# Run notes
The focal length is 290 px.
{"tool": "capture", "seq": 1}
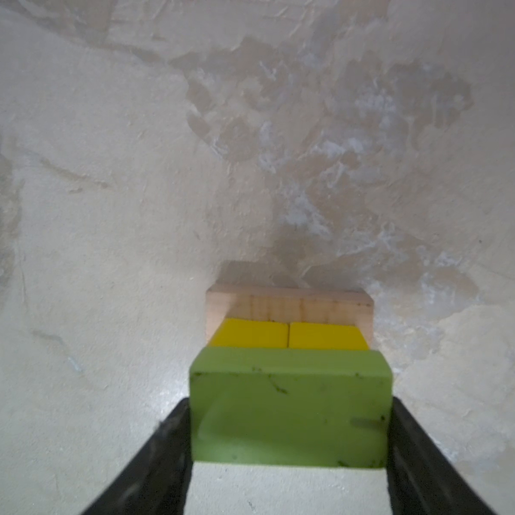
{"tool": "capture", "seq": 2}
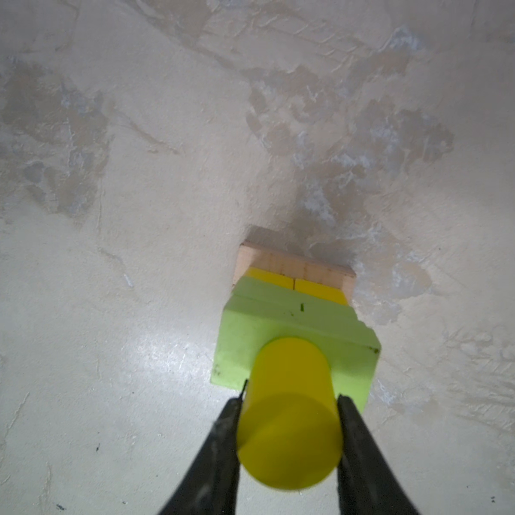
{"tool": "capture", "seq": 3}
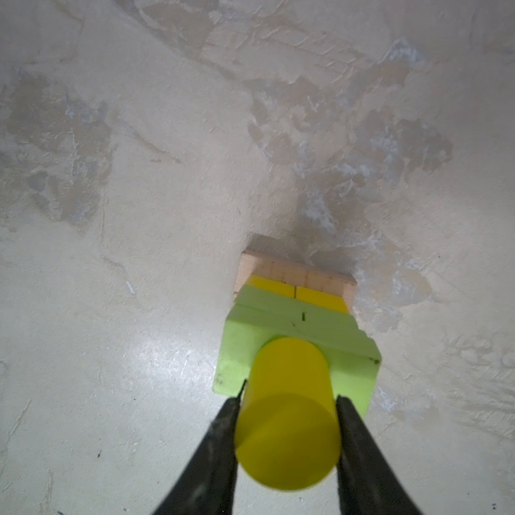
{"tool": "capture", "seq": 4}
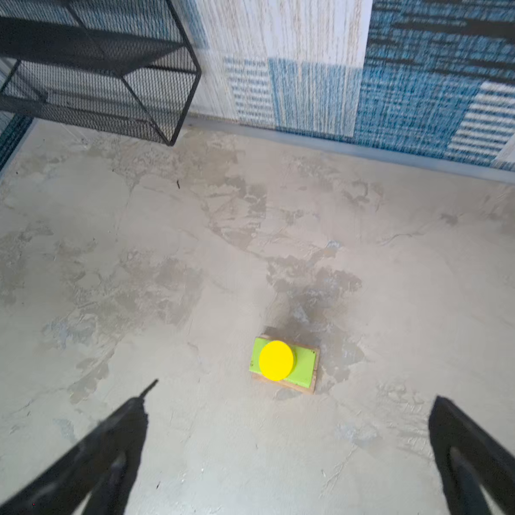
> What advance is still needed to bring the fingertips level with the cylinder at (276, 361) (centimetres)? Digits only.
12.9
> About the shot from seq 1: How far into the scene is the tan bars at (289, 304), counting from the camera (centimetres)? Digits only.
12.9
